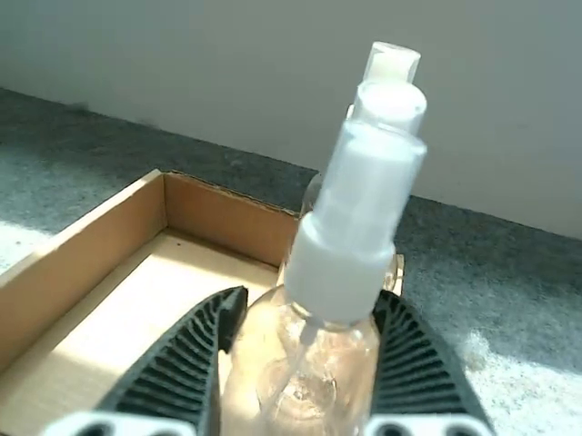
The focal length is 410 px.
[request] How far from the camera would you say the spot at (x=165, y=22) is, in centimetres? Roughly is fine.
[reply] 33 centimetres
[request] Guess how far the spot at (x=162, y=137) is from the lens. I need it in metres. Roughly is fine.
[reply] 0.37 metres
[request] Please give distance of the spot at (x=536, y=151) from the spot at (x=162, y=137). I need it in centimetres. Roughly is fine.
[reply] 32 centimetres
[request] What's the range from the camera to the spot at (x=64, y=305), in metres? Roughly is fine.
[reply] 0.19 metres
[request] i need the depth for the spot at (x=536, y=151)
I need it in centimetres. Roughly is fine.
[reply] 34 centimetres
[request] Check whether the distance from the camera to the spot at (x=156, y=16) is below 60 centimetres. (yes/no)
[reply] yes
